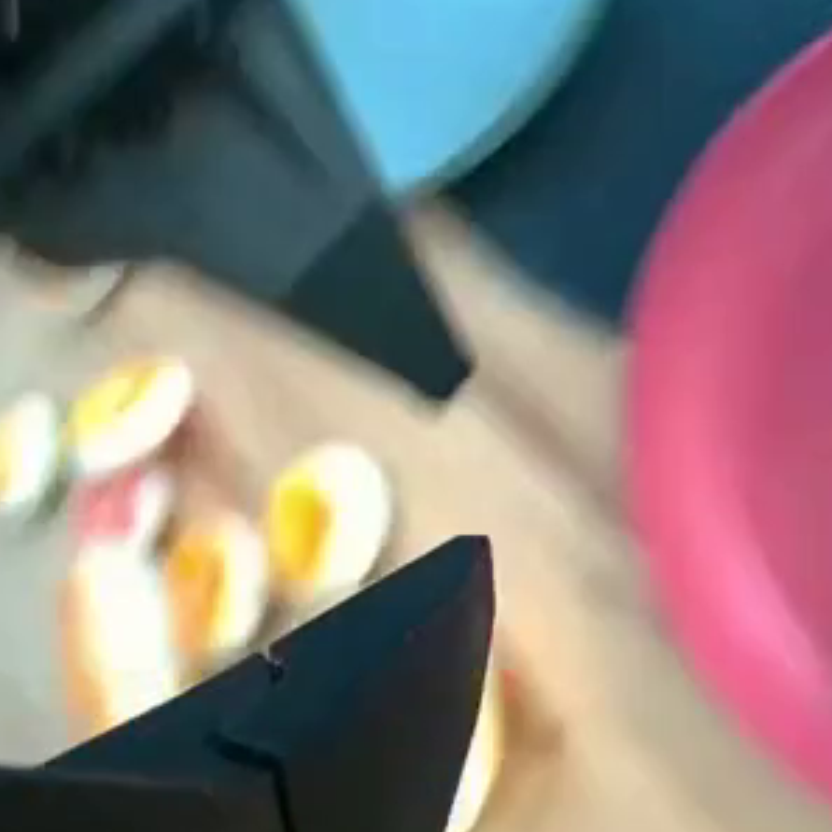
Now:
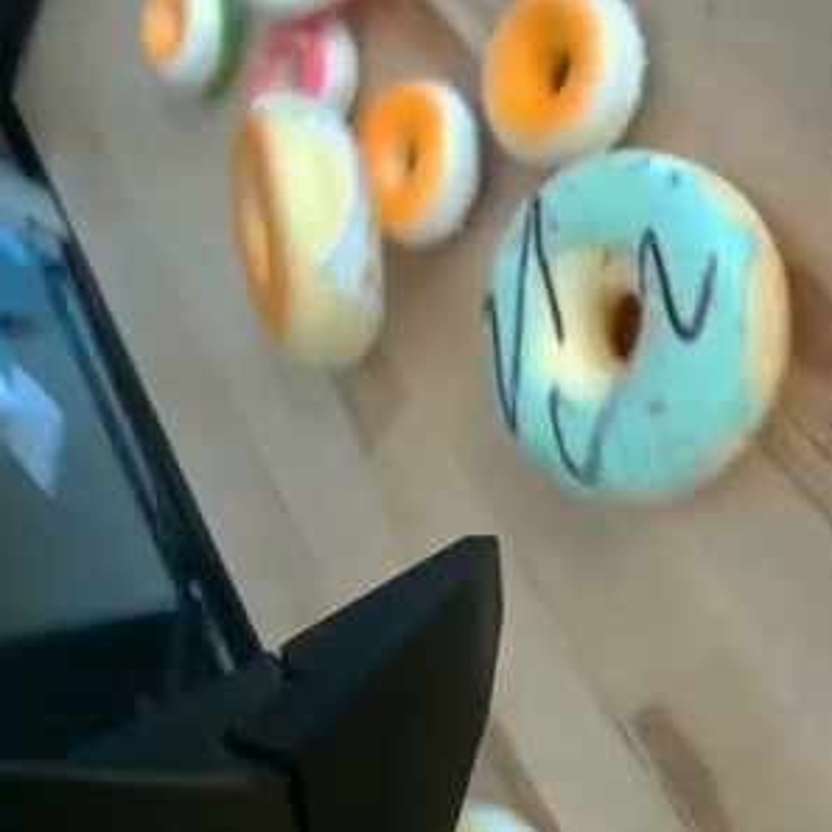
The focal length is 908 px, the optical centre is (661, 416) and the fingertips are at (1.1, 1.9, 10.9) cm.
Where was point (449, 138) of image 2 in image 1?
[242, 566]
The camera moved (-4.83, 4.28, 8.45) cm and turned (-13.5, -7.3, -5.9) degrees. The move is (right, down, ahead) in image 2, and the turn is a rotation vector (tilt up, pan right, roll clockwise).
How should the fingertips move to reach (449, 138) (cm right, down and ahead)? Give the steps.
Match in image 1: (242, 566)
Lens distortion: small
With the camera's turn undone = (242, 566) rotated by (13.5, 7.3, 5.9) degrees = (376, 313)
Parallax in y = 313 − 138 = 175 px
Pixels from centre = 313 − 416 = -103 px
Depth = (focal length × move down − pixels from centre × move ahead) / parallax = (908 × 4.28 − (-103) × 8.45) / 175 = (3886.24 − (-870.35)) / 175 = 4756.59 / 175 = 27.2 cm
Right of the camera = (x − centre x) × depth / focal length = (449 − 661) × 27.2 / 908 = -6.4 cm
Down from the camera = (y − centre y) × depth / focal length = (138 − 416) × 27.2 / 908 = -8.3 cm
From the fingertips = (right, down, depth) − fingertips = (-6.4, -8.3, 27.2) − (1.1, 1.9, 10.9) = (-7.5, -10.2, 16.3) cm
Between the fingers? no
